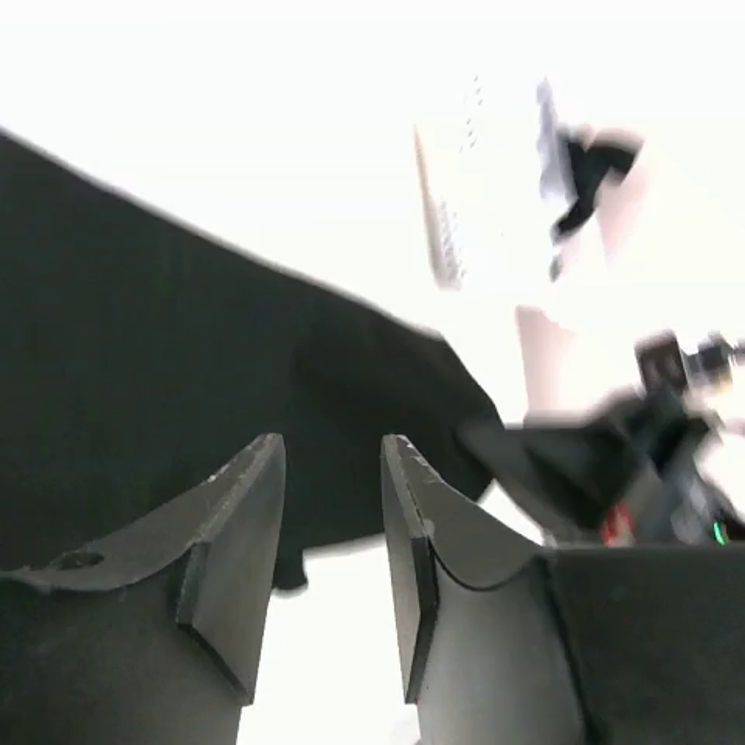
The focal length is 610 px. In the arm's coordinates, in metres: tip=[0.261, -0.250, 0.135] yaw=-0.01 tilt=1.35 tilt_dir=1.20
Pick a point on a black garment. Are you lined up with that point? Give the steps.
Black garment: at (72, 356)
Spot straight below the gripper: (36, 478)
Gap right in the image ≈ 0.008 m
Gap up in the image ≈ 0.048 m
Image right, in the arm's axes = (cos(yaw), sin(yaw)) = (cos(-0.01), sin(-0.01)) = (1.000, -0.010)
Image up, in the arm's axes = (-sin(yaw), cos(yaw)) = (0.010, 1.000)
Move = gap right × image right + gap up × image up = 0.008 × (1.000, -0.010) + 0.048 × (0.010, 1.000) = (0.008, 0.048) m
Target = tip + move = (0.261, -0.250) + (0.008, 0.048) = (0.269, -0.202) m
Length of the move = √(0.008² + 0.048²) = 0.049 m
Lined up (within 0.02 m)? 0.049 ≥ 0.02, so no
